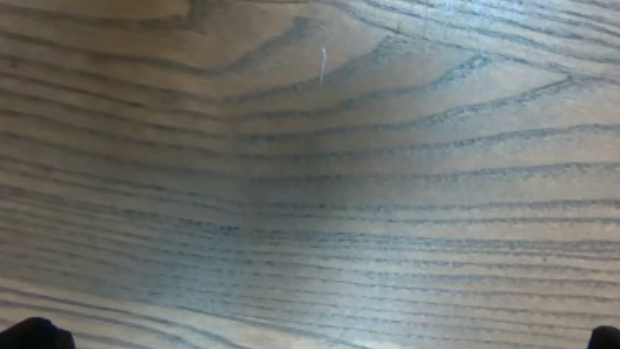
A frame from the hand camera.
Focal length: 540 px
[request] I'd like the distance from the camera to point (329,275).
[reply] 21.0 cm
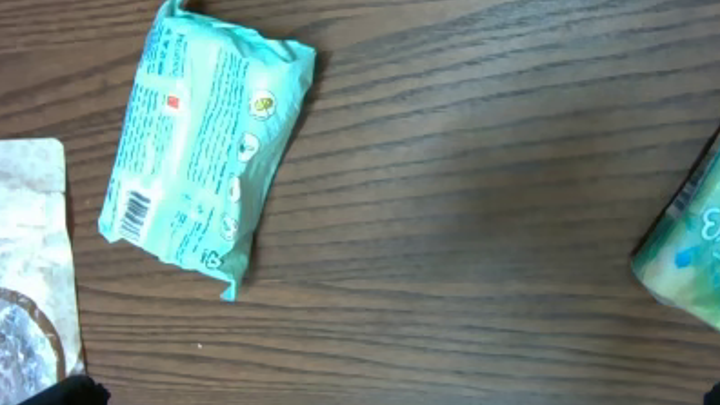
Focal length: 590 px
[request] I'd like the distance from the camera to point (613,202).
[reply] 23.6 cm
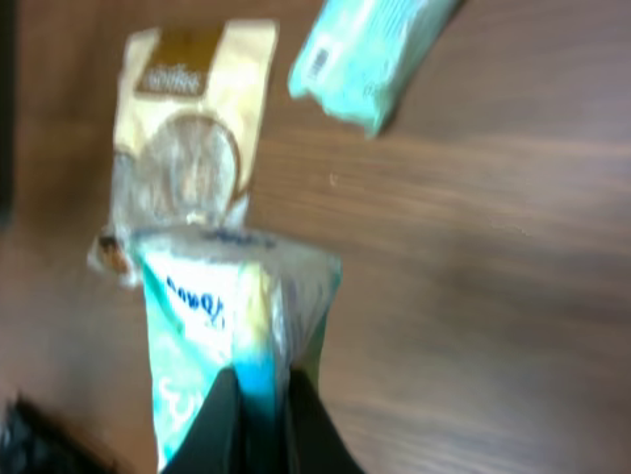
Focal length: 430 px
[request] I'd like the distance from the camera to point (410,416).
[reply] 27.3 cm
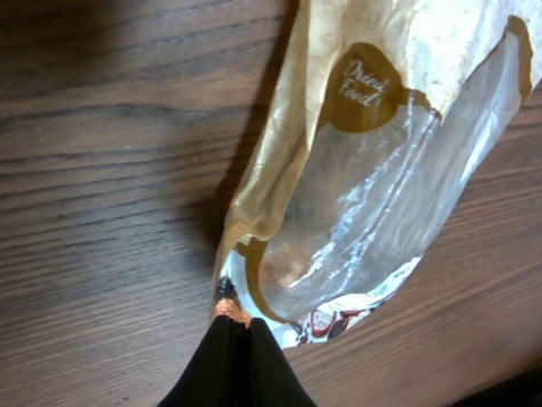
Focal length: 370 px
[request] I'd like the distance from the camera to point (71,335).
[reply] 14.9 cm
